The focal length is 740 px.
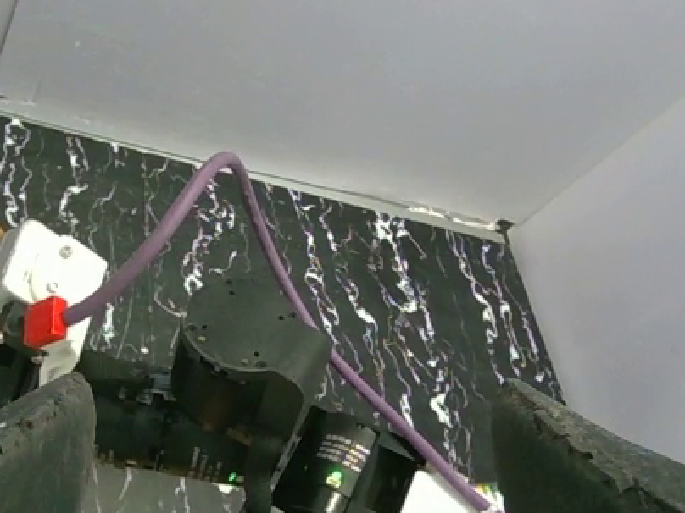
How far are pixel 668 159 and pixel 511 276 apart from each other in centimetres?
26.2

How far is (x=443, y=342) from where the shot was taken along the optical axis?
930 mm

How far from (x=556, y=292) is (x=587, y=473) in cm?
103.2

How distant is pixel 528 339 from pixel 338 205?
1.081 ft

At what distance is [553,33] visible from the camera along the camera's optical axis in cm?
86.2

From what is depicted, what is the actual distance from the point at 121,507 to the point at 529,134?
70.5 cm

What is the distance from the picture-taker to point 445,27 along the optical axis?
821mm

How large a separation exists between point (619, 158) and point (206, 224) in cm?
59.8

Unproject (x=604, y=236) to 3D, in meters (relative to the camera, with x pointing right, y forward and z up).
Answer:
(0.365, 1.047, 0.027)

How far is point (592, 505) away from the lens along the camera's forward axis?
9.8 cm

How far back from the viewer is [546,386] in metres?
0.998

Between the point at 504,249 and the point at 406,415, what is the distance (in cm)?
40.0

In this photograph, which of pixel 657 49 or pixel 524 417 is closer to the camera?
pixel 524 417

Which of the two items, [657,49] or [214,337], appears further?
[657,49]

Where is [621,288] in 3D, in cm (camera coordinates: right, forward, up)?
(37.5, 100.6, -4.5)

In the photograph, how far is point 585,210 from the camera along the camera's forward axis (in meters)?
1.082

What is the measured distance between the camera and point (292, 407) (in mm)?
332

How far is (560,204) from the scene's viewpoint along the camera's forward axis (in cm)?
112.4

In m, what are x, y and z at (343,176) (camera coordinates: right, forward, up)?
(0.000, 0.981, 0.104)

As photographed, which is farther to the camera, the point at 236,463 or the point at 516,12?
the point at 516,12

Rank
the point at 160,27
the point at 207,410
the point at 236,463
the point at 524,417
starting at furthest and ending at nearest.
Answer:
the point at 160,27 > the point at 236,463 > the point at 207,410 > the point at 524,417

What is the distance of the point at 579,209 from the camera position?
109.4 centimetres

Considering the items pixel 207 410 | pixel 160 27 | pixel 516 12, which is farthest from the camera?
pixel 516 12
